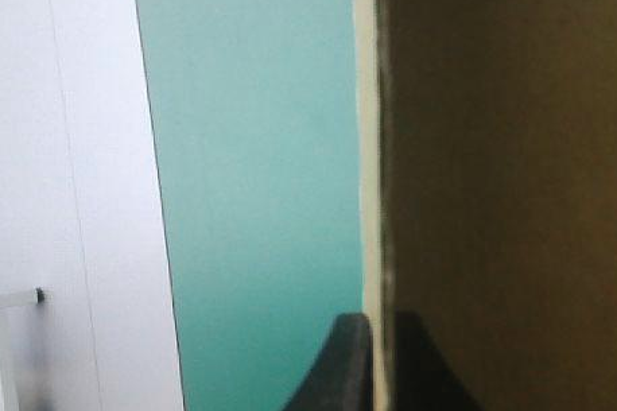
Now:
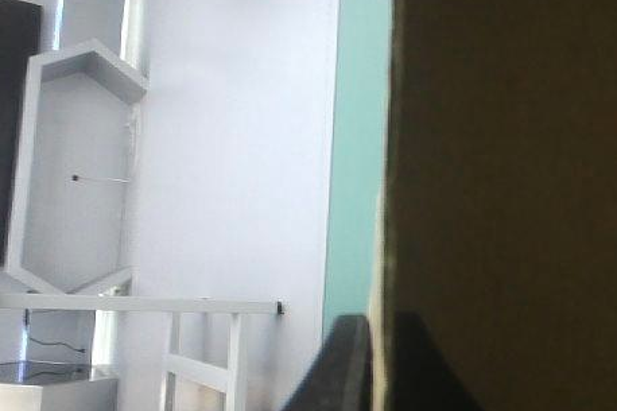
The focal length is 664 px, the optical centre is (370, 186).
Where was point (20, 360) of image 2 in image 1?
out of view
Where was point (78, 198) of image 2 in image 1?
out of view
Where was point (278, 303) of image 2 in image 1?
[38, 291]
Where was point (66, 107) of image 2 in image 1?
out of view
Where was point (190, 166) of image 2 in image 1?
out of view
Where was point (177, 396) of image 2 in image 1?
out of view
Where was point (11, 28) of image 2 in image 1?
out of view
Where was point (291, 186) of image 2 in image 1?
[30, 155]
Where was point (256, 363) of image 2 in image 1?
[21, 359]
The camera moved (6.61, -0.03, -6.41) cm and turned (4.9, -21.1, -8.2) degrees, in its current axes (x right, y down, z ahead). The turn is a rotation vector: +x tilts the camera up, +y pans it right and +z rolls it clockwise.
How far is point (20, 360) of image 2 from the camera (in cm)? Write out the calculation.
In image 1: out of view, so can't triangulate
Estimated depth ≈ 550.2 cm
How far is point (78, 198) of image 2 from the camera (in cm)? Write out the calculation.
In image 1: out of view, so can't triangulate
Estimated depth ≈ 524.5 cm
